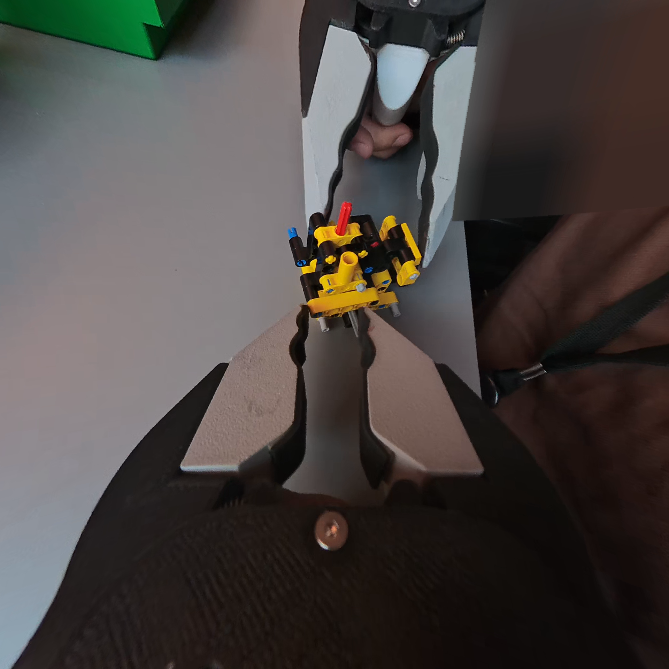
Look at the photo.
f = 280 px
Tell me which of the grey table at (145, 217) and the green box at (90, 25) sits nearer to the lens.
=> Should be the grey table.
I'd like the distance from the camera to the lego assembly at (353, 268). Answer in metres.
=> The camera is 0.128 m from the lego assembly at (353, 268).
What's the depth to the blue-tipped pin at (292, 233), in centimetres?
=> Depth: 15.3 cm.
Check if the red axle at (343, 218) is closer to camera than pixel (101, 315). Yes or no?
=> yes
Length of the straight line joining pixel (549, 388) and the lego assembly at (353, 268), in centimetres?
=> Around 16.2 cm, point to point.
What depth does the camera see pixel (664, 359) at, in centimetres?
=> Maybe 13.3 cm.
